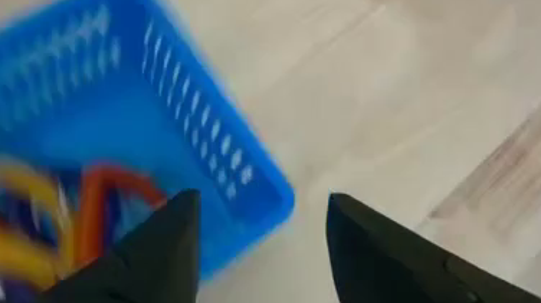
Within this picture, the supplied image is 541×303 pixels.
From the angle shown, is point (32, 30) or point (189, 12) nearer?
point (32, 30)

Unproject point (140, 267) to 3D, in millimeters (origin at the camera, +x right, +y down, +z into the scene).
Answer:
(-19, 17, 67)

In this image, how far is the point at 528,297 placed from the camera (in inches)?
2.66

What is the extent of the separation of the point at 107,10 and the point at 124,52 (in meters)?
0.035

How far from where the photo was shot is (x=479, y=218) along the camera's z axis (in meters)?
0.263

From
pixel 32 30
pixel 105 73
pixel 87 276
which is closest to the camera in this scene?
pixel 87 276

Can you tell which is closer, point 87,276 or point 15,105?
point 87,276

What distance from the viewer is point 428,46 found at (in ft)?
0.908

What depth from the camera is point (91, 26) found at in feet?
0.630

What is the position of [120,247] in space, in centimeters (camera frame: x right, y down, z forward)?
(-2.4, 1.5, 7.3)

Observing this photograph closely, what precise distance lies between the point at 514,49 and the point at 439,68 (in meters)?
0.053

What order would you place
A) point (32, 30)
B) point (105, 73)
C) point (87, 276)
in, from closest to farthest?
point (87, 276) → point (32, 30) → point (105, 73)

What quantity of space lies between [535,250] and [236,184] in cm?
17.1

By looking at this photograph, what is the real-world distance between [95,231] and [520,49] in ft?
0.857

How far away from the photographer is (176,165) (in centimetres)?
22.8

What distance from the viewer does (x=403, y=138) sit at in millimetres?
262

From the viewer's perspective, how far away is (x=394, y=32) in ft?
0.898

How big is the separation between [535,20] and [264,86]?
0.588ft

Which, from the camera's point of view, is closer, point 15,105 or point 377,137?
point 15,105

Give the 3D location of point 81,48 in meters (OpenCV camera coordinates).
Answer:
(-0.085, -0.047, 0.199)

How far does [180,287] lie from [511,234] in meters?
0.236

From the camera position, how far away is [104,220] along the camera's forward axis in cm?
19.4

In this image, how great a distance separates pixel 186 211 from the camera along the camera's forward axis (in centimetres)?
9.1
